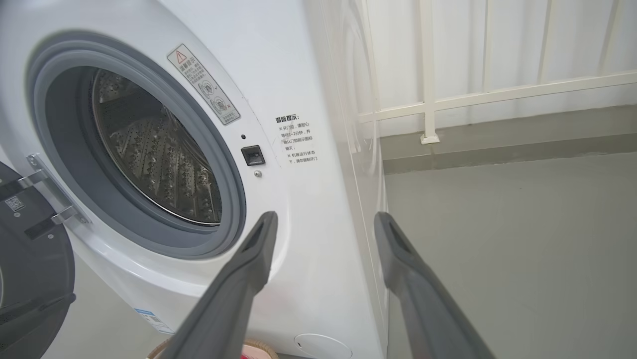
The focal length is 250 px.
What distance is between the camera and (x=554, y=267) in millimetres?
508

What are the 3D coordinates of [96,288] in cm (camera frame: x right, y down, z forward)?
(-75.4, 35.8, 77.5)

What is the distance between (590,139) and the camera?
2.542ft

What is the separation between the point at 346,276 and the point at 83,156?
435mm

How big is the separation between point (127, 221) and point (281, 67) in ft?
1.282

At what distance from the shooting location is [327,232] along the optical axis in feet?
0.844

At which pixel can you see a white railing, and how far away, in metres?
[497, 95], 0.819 metres

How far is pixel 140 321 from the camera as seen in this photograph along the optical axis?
0.660 m

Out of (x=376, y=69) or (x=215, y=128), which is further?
(x=376, y=69)

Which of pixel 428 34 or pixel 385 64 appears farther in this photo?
pixel 385 64

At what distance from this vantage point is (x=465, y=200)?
0.768m

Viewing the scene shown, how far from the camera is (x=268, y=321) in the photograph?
0.389 metres

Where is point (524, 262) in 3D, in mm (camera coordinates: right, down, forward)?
(463, 183, 536)

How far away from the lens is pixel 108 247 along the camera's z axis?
1.392 ft

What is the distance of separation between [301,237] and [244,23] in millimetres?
206

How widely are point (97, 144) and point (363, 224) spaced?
44.2 centimetres

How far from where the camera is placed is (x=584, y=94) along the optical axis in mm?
844

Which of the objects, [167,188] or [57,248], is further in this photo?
[167,188]

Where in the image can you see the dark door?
[30, 269]
